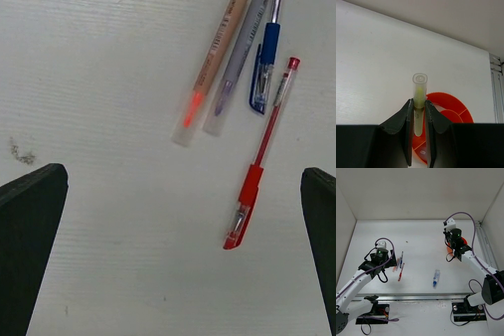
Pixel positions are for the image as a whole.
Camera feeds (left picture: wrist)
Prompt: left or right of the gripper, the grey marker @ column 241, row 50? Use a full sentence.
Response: Measured against the claw, the grey marker @ column 241, row 50 lies right.

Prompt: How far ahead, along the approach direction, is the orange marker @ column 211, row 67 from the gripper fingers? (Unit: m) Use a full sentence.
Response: Moving straight along its axis, the tool tip reaches the level of the orange marker @ column 211, row 67 after 0.125 m.

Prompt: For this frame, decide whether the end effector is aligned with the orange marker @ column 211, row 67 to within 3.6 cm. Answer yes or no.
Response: No.

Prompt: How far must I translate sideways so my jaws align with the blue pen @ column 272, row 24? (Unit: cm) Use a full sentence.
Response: To be in line with the blue pen @ column 272, row 24, the fingertips should slide 5.9 cm right.

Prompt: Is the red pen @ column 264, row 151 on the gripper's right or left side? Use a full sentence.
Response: Relative to my fingers, the red pen @ column 264, row 151 is on my right.

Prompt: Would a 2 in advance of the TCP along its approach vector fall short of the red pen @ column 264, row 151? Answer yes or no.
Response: Yes.

